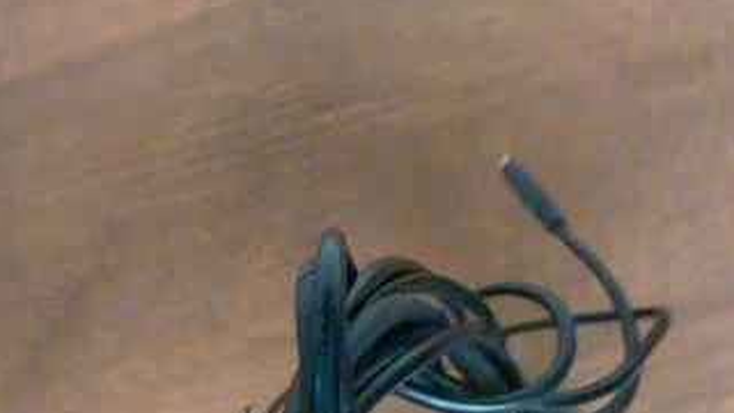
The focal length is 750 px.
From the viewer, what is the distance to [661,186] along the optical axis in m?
0.353

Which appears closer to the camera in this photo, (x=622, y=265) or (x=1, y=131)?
(x=622, y=265)

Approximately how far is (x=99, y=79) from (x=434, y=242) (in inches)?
7.98

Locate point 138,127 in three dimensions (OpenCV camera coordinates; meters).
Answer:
(-0.121, -0.042, 0.390)

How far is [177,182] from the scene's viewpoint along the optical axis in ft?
1.240

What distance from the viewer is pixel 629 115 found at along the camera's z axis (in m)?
0.365

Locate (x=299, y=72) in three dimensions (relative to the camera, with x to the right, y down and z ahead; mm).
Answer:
(-36, -69, 390)

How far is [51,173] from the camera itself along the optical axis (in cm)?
38.7

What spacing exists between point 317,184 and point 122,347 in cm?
12.4

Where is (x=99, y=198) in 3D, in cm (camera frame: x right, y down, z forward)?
(-13.9, -0.4, 37.9)

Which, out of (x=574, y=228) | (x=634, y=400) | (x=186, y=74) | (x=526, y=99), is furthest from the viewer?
(x=186, y=74)

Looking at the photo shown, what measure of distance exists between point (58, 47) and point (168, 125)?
0.085 metres

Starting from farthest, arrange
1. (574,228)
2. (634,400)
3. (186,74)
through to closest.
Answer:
(186,74), (574,228), (634,400)

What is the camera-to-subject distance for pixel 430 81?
381 millimetres

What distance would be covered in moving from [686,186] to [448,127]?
113 millimetres

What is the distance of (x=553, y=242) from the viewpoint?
1.146ft

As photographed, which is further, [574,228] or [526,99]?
[526,99]

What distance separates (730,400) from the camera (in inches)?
12.62

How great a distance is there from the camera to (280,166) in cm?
37.5

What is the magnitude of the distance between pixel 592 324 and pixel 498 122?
106 mm

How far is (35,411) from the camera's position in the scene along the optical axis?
0.347m

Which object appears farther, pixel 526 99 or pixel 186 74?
pixel 186 74

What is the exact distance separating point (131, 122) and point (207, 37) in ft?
0.201
